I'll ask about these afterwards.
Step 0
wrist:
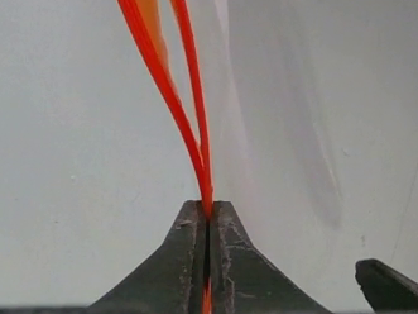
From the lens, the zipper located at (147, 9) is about 0.359 meters away.
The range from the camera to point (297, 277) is 0.409 meters.
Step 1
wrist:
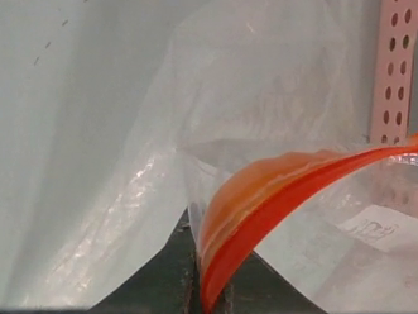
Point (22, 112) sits 0.305 meters from the camera.
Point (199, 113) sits 0.326 meters from the camera.
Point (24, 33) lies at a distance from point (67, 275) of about 0.140 meters.
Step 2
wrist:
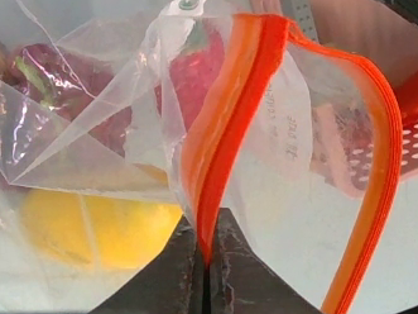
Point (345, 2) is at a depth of 0.402 meters.
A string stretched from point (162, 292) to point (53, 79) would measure 0.241 meters.
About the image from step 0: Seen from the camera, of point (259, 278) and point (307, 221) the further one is point (307, 221).
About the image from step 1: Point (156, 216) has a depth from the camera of 0.328 meters.
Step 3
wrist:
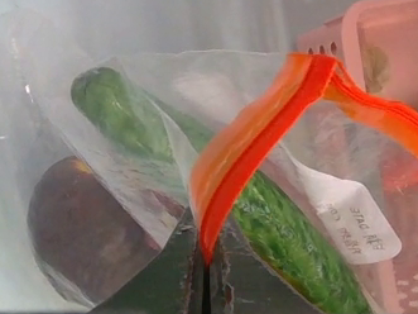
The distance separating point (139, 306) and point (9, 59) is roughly 0.277 meters.
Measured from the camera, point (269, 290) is 0.089 meters away.
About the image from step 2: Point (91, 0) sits 0.339 meters from the camera.
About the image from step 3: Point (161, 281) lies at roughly 0.092 meters from the camera.
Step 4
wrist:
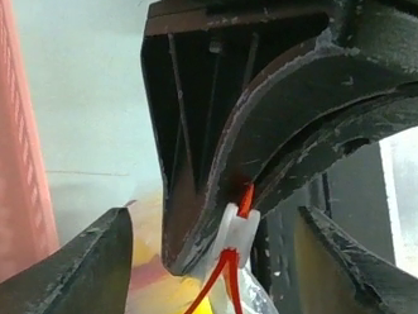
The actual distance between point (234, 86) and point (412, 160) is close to 0.400 meters.
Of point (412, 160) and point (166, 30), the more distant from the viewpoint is point (412, 160).
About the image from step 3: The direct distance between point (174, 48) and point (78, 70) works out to 0.064 meters.
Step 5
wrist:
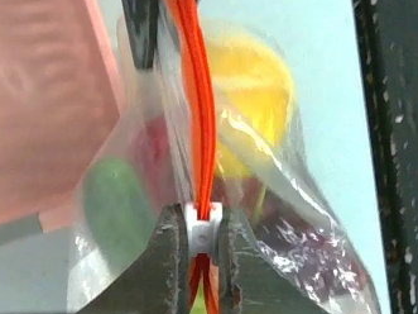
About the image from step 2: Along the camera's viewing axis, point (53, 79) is 0.305 meters out.
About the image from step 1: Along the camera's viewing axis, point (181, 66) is 0.322 meters out.
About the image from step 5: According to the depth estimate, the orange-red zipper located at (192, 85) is 0.136 meters from the camera.
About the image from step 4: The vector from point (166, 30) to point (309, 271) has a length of 0.079 meters.
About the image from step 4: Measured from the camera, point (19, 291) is 0.088 meters away.
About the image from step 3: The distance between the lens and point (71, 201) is 0.320 meters.
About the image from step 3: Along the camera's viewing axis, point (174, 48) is 0.357 meters out.
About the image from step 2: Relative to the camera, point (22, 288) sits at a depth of 0.342 meters.
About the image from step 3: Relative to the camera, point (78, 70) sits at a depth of 0.337 meters.
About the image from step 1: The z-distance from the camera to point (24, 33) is 0.301 meters.
